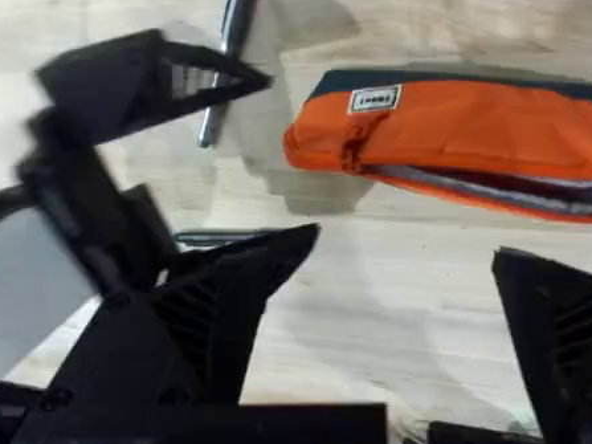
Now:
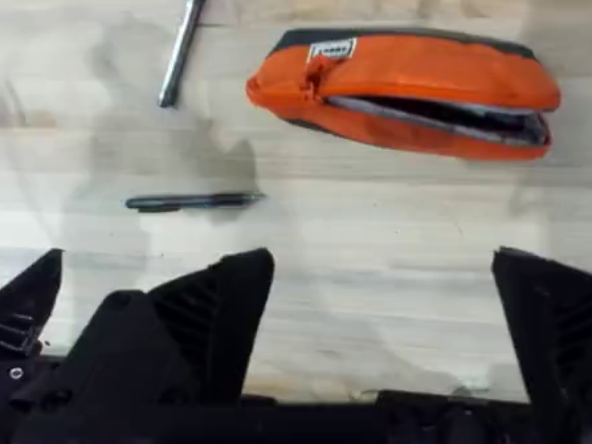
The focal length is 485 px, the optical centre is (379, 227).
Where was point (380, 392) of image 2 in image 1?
[431, 424]
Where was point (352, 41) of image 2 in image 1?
[397, 89]
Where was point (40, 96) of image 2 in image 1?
hidden
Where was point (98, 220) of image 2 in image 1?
hidden
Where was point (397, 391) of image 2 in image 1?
[449, 424]
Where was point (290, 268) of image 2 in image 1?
[338, 303]
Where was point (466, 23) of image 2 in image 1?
[529, 57]
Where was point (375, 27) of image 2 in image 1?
[424, 66]
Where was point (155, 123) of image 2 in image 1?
[196, 162]
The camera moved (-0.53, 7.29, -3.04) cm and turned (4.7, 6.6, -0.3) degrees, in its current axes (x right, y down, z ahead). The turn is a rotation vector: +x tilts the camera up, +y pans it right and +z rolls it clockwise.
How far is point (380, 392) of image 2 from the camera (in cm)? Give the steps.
Same point in image 1: (431, 424)
Lens distortion: small
Corrected for the turn = (431, 424) rotated by (-4.7, -6.6, 0.3) degrees = (375, 471)
Shift in y = 471 − 392 = 79 px
Pixels from centre = 471 − 227 = 244 px
Depth = (focal length × move down − pixels from centre × move ahead) ÷ shift = (485 × 7.29 − 244 × (-3.04)) ÷ 79 = (3535.65 − (-741.76)) ÷ 79 = 4277.41 ÷ 79 = 54.1 cm
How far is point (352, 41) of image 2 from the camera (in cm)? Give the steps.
Same point in image 1: (397, 89)
Lens distortion: small
Corrected for the turn = (397, 89) rotated by (-4.7, -6.6, 0.3) degrees = (342, 131)
Shift in y = 131 − 41 = 90 px
Pixels from centre = 131 − 227 = -96 px
Depth = (focal length × move down − pixels from centre × move ahead) ÷ shift = (485 × 7.29 − (-96) × (-3.04)) ÷ 90 = (3535.65 − 291.84) ÷ 90 = 3243.81 ÷ 90 = 36.0 cm
